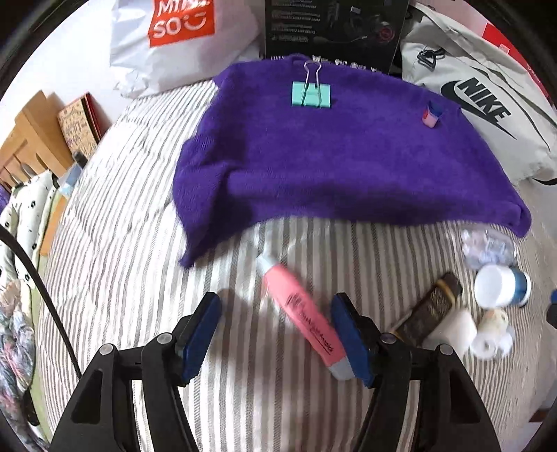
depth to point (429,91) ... 8 in
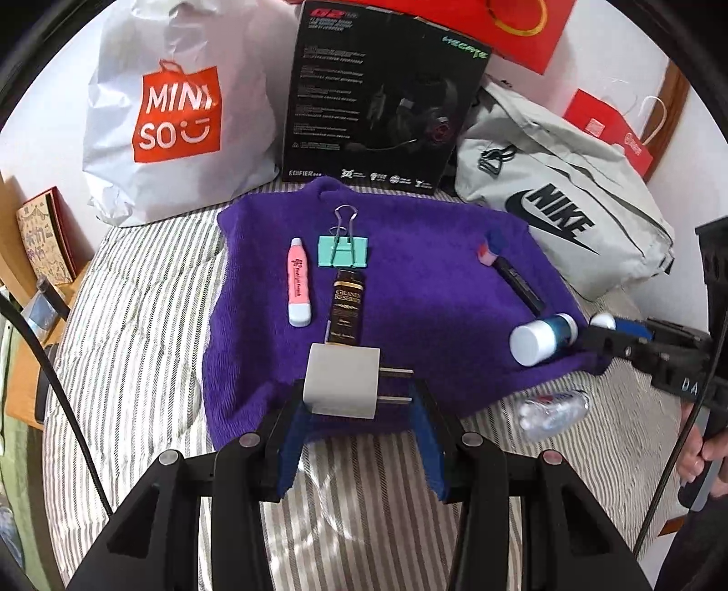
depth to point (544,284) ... 11 in
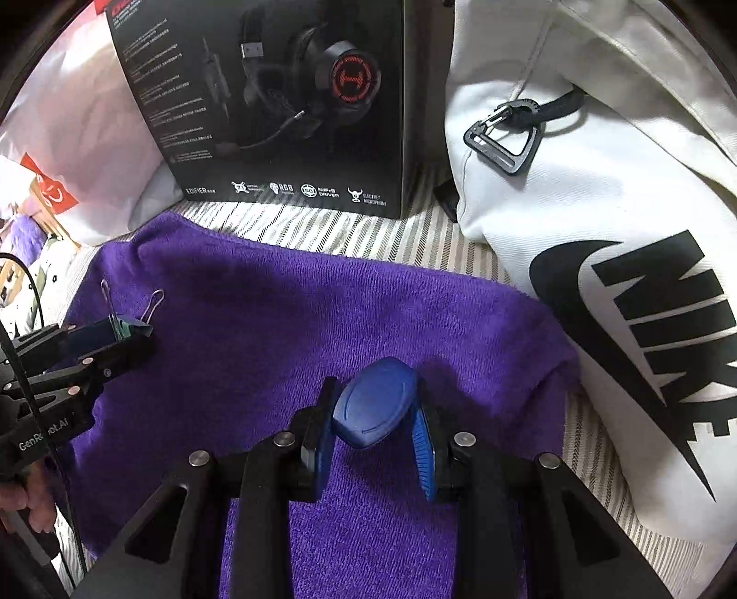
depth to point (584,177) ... 3 in
